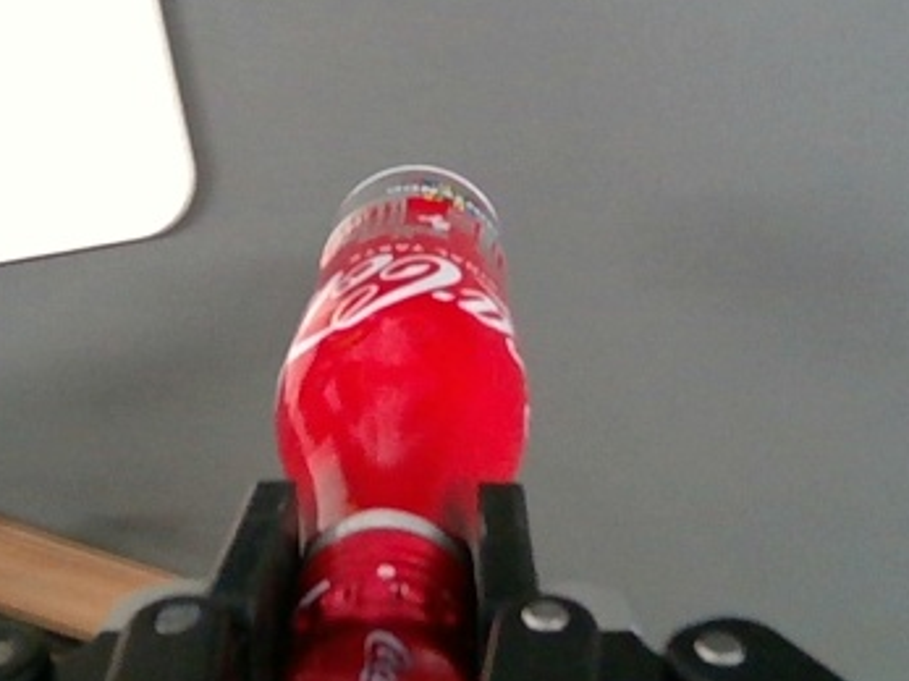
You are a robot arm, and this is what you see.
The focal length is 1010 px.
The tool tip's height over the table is 381 millimeters.
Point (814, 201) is 0 millimeters above the table.
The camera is 526 millimeters above the table.
